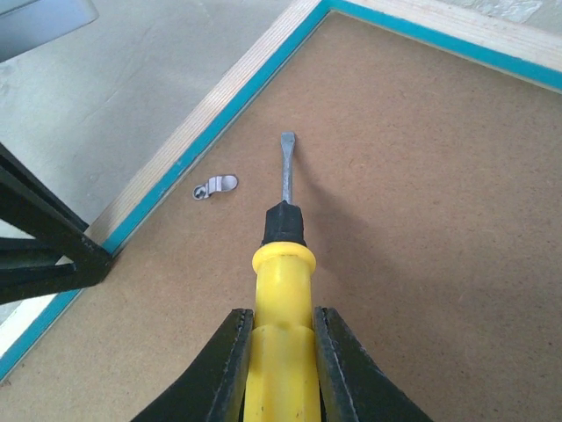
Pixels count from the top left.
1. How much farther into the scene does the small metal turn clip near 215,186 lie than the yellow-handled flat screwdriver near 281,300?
0.066m
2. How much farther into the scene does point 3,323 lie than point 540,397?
0.087m
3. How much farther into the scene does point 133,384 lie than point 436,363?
0.029m
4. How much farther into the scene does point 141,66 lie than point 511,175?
0.108m
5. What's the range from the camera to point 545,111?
0.122m
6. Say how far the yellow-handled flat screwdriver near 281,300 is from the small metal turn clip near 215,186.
0.080m
